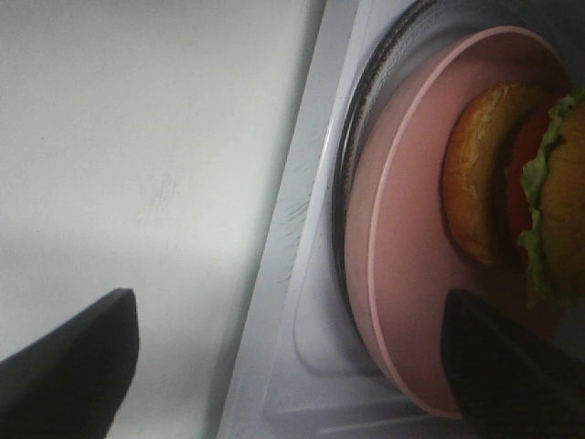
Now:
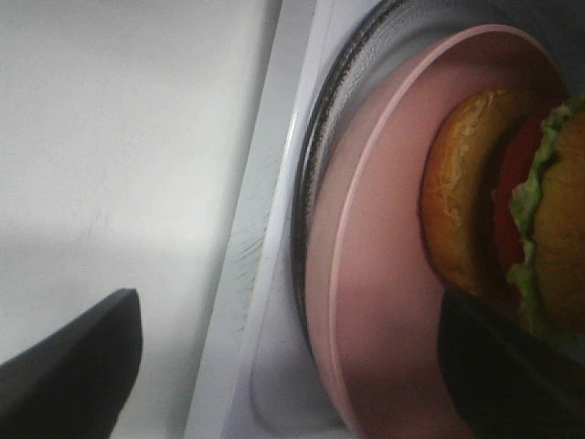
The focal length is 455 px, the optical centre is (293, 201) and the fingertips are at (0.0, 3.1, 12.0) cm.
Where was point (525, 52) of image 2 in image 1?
[535, 50]
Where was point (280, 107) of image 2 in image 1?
[323, 91]
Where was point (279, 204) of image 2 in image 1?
[322, 174]
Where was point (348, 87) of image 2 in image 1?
[383, 76]
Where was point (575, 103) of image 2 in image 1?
[578, 95]
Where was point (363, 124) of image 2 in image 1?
[396, 110]
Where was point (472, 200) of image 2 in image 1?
[487, 177]
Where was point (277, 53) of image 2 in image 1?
[322, 44]
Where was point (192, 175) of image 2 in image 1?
[244, 150]
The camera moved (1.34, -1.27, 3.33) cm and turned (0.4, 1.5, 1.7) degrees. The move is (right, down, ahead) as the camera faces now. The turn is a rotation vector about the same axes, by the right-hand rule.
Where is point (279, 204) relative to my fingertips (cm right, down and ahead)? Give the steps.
Same point in image 1: (322, 174)
Lens distortion: small
Corrected for the turn = (322, 174) rotated by (-0.4, -1.5, -1.7) degrees = (309, 177)
Disparity in x = 309 - 279 = 30 px
Pixels from centre = 309 - 293 = 16 px
Depth = (focal length × move right - pixels from centre × move ahead) / disparity = (455 × 1.34 - 16 × 3.33) / 30 = (609.7 - 53.28) / 30 = 556.42 / 30 = 18.5 cm
Right of the camera = (x - centre x) × depth / focal length = (279 - 293) × 18.5 / 455 = -0.6 cm
Down from the camera = (y - centre y) × depth / focal length = (204 - 201) × 18.5 / 455 = 0.1 cm
Offset = (right, down, depth) - fingertips = (-0.6, 0.1, 18.5) - (0.0, 3.1, 12.0) = (-0.6, -3.0, 6.5) cm
Between the fingers? no
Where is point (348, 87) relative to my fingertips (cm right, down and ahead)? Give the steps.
Same point in image 1: (383, 76)
Lens distortion: small
Corrected for the turn = (383, 76) rotated by (-0.4, -1.5, -1.7) degrees = (367, 78)
Disparity in x = 367 - 348 = 19 px
Pixels from centre = 367 - 293 = 74 px
Depth = (focal length × move right - pixels from centre × move ahead) / disparity = (455 × 1.34 - 74 × 3.33) / 19 = (609.7 - 246.42) / 19 = 363.28 / 19 = 19.1 cm
Right of the camera = (x - centre x) × depth / focal length = (348 - 293) × 19.1 / 455 = 2.3 cm
Down from the camera = (y - centre y) × depth / focal length = (87 - 201) × 19.1 / 455 = -4.8 cm
Offset = (right, down, depth) - fingertips = (2.3, -4.8, 19.1) - (0.0, 3.1, 12.0) = (2.3, -7.9, 7.1) cm
Between the fingers? no
